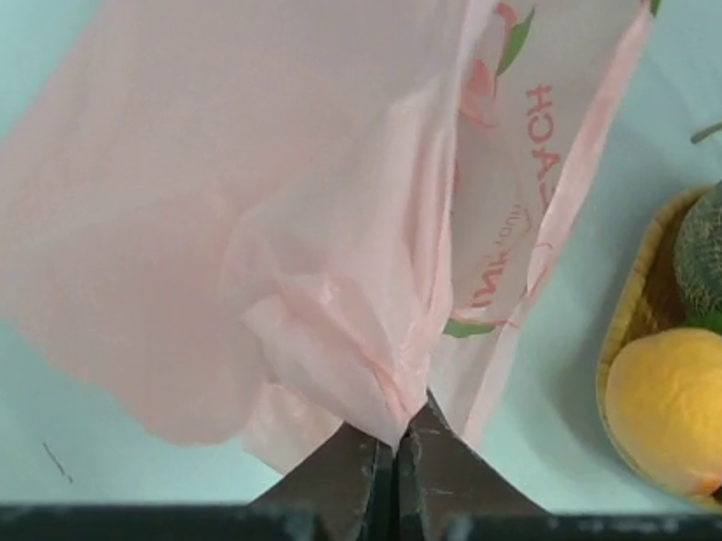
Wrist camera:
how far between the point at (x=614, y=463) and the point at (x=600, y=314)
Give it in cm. 8.9
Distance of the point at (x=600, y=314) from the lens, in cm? 40.8
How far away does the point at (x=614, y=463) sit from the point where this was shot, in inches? 15.2
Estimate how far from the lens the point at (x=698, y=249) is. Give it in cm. 34.8
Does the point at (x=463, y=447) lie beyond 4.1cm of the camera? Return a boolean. true
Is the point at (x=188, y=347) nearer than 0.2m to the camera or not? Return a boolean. false
